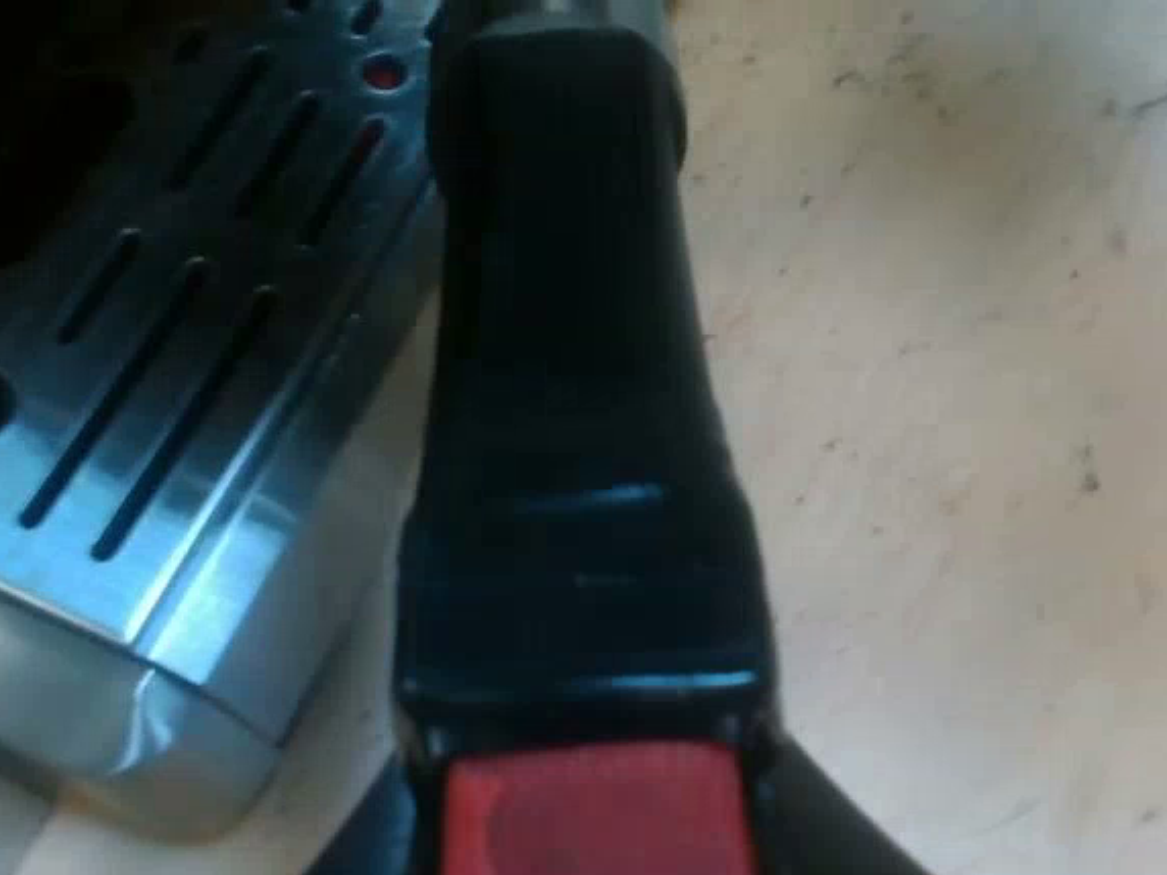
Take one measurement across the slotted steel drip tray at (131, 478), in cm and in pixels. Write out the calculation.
Real size ≈ 16.9 cm
Edges: (150, 45), (150, 820)
Size in the image = 820 - 45 = 775 px
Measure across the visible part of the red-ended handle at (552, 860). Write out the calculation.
Real size ≈ 2.1 cm
Edges: (443, 860), (753, 860)
Size in the image = 753 - 443 = 310 px
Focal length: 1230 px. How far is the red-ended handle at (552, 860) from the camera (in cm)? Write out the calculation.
Depth = focal length * real size / size in the image = 1230 * 2.1 / 310 = 8.3 cm
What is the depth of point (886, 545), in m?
0.301
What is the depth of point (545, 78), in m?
0.118
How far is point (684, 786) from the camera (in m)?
0.084
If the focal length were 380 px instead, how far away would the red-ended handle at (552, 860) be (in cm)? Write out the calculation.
Depth = focal length * real size / size in the image = 380 * 2.1 / 310 = 2.6 cm
